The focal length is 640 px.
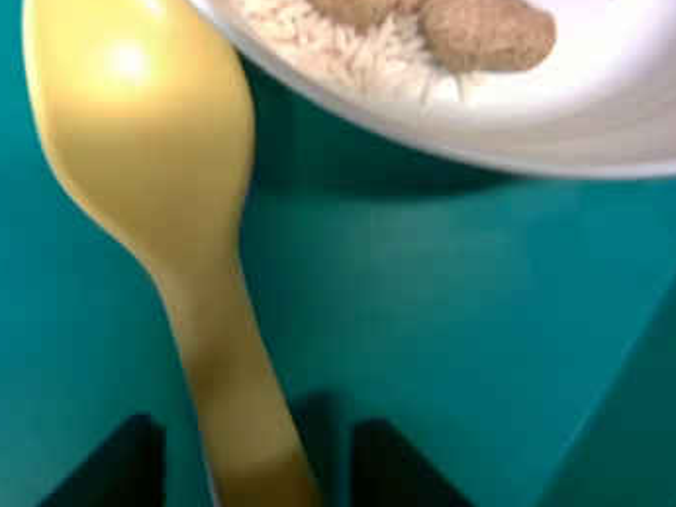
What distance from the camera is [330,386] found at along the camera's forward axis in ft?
0.38

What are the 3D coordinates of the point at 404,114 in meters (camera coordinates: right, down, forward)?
(0.011, -0.023, 0.105)

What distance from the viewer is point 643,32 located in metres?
0.12

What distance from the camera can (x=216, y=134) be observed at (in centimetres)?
10.0

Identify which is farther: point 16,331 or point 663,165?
point 16,331

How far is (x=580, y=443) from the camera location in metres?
0.12

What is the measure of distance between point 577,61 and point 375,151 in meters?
0.04

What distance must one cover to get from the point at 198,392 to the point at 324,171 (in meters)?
0.04

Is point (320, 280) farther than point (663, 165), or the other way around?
point (320, 280)

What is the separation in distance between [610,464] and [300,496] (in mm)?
55

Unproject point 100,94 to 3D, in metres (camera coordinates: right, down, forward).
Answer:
(-0.037, -0.025, 0.094)

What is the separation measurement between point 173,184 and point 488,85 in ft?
0.18

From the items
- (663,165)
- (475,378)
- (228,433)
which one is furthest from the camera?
(475,378)

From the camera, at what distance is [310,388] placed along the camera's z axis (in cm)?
11.4

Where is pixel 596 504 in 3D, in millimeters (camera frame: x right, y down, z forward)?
(43, 42, 117)

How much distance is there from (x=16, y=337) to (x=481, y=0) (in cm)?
9.7

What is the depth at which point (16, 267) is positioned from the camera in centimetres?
10.6

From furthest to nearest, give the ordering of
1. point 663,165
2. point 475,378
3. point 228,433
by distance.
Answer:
point 475,378 → point 228,433 → point 663,165

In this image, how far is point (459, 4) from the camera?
0.10 metres

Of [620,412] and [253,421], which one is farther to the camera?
[620,412]

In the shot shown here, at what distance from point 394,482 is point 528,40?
2.86 inches

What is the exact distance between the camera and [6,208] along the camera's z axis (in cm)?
10.6

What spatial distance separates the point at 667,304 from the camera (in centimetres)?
12.2
